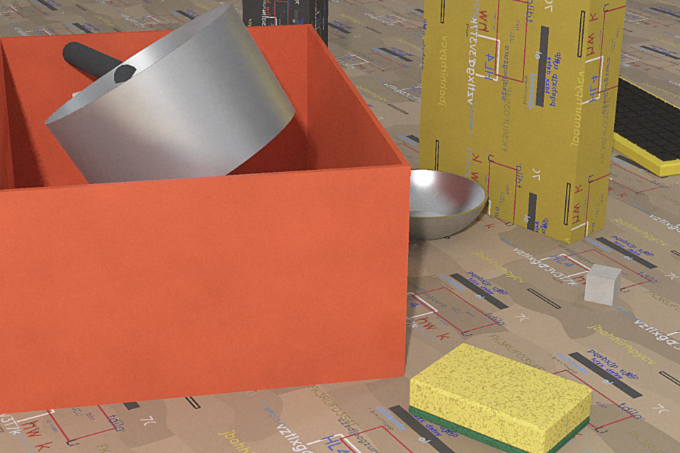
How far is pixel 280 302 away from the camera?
94.9 centimetres

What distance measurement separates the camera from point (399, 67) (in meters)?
1.75

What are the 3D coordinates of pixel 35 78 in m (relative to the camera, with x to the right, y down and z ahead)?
(-0.289, -0.141, 1.250)

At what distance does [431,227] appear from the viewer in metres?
1.19

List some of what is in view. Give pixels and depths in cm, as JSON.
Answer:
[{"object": "cube", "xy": [603, 284], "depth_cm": 110.3}, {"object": "pot", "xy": [173, 105], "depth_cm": 93.4}]

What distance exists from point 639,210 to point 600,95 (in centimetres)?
16.6

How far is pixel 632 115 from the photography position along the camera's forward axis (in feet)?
4.99

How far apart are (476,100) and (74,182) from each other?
1.320ft

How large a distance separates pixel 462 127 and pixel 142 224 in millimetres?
462

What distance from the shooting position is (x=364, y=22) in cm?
196.8

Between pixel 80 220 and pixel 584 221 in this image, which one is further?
pixel 584 221

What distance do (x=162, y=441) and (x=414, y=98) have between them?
2.662 feet

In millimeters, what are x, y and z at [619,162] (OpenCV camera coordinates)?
(303, -69, 1425)

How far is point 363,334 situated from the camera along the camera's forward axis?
0.97m

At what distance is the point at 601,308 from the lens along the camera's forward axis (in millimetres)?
1103

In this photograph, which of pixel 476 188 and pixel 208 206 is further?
pixel 476 188

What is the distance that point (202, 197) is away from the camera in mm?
906

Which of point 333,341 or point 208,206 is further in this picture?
point 333,341
